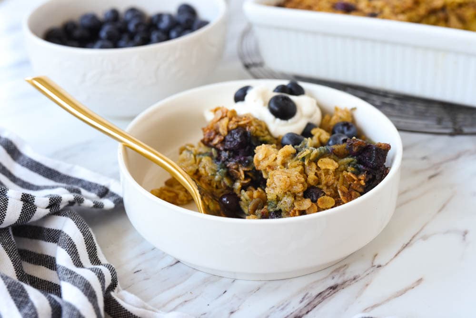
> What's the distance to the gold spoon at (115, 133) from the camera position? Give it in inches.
Roughly 19.0 in.
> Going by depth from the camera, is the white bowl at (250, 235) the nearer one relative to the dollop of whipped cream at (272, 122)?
Yep
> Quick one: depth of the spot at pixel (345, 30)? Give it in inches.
22.3 in or so.
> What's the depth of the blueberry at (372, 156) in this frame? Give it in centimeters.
That's 44.9 cm.
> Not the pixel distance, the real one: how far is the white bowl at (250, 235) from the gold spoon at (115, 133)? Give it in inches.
It's about 4.7 in.
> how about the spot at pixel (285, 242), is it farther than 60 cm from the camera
Nope
